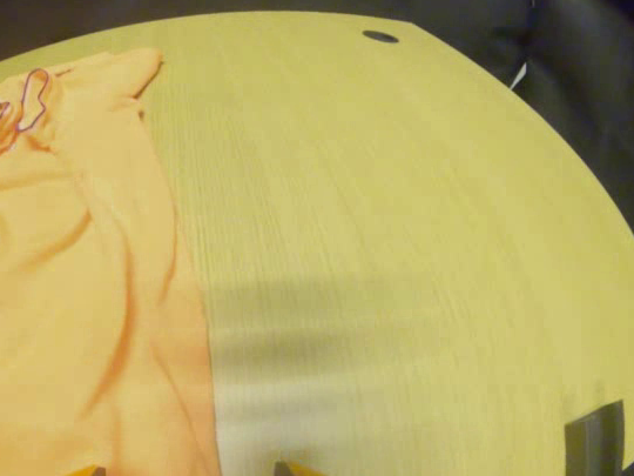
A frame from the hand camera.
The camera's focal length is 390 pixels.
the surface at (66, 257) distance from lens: 7 inches
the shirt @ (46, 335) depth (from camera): 6 inches
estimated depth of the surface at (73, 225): 8 inches
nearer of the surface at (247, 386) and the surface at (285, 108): The surface at (247, 386)
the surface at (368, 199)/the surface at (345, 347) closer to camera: The surface at (345, 347)
